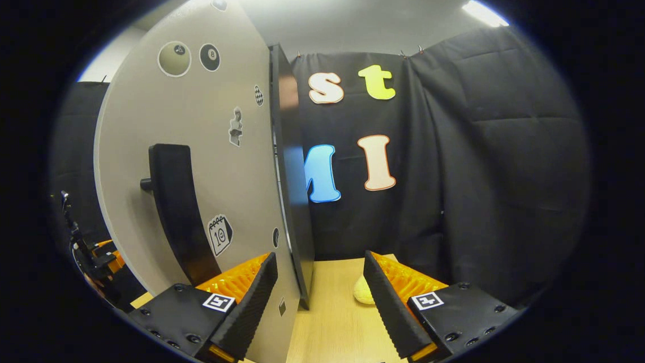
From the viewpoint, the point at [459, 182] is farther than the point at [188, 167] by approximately 53 centimetres.
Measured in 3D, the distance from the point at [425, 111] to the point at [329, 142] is 55 centimetres.
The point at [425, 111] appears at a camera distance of 77 centimetres.
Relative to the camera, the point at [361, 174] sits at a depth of 82 centimetres.
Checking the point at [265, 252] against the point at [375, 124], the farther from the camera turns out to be the point at [375, 124].
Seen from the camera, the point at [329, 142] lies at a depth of 81 centimetres.
